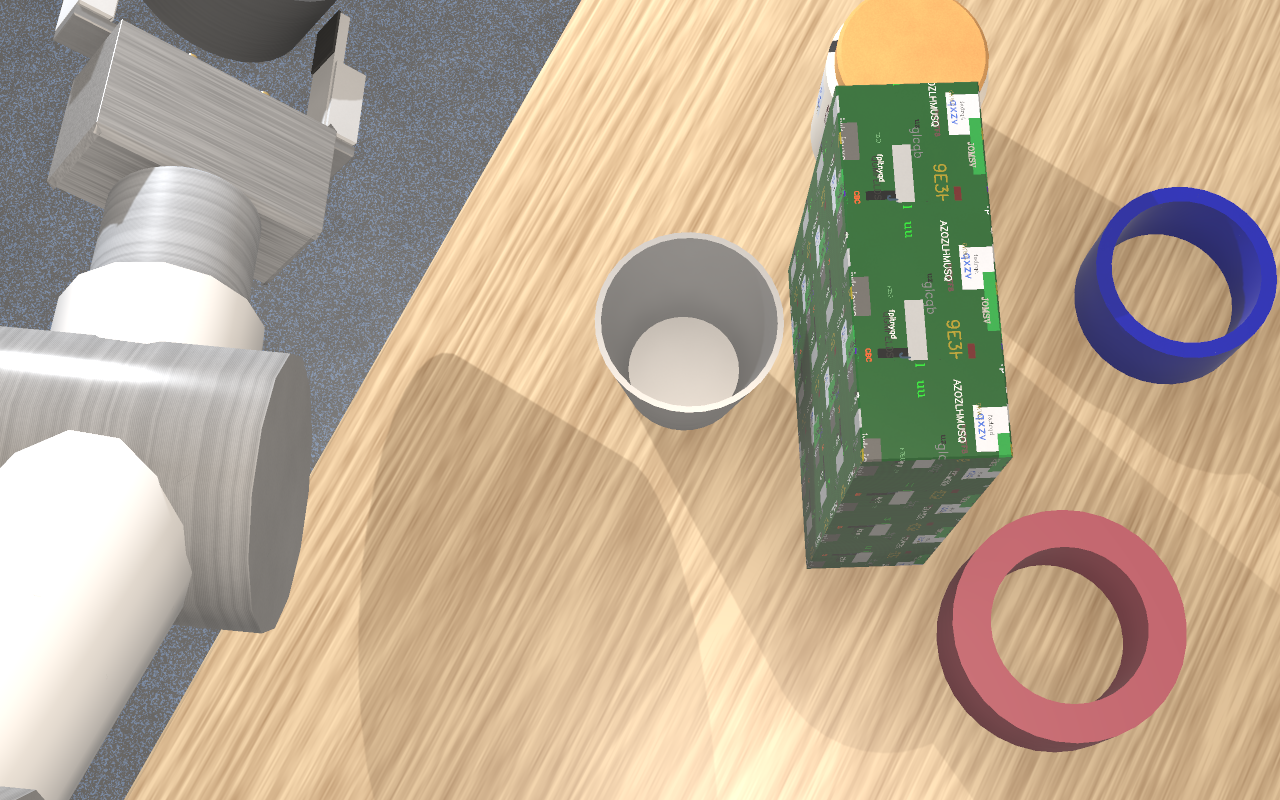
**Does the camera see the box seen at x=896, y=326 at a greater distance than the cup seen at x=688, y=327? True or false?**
False.

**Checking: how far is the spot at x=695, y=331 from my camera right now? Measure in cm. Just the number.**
100

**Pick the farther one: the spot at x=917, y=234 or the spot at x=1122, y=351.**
spot at x=1122, y=351

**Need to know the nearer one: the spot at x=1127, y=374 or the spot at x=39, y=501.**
spot at x=39, y=501

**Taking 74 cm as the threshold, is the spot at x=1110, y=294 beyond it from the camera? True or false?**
True.

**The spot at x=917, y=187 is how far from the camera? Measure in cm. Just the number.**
78

